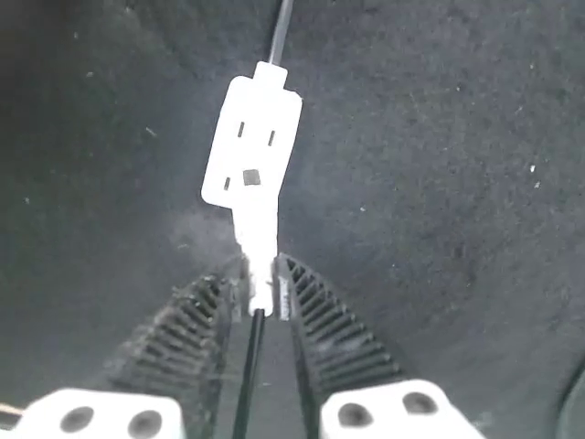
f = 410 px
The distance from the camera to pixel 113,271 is 187 millimetres.
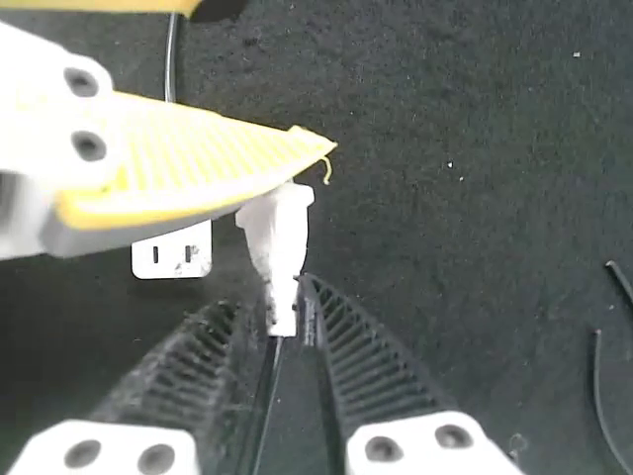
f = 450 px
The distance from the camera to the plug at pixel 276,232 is 128 millimetres.
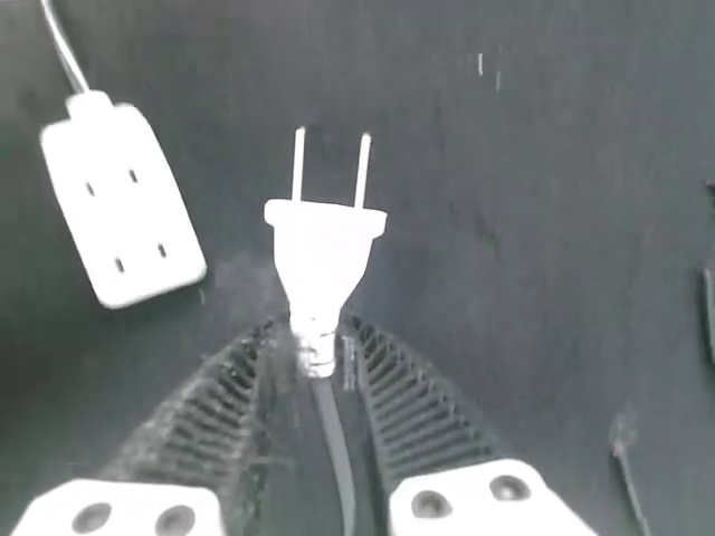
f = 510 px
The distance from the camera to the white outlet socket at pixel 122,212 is 142 millimetres.
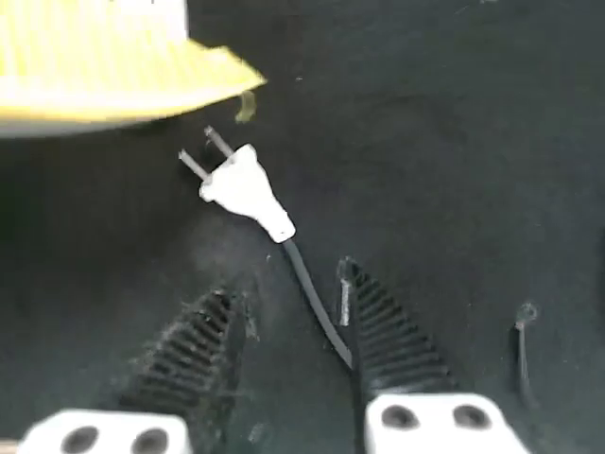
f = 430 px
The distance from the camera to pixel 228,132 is 164 millimetres.
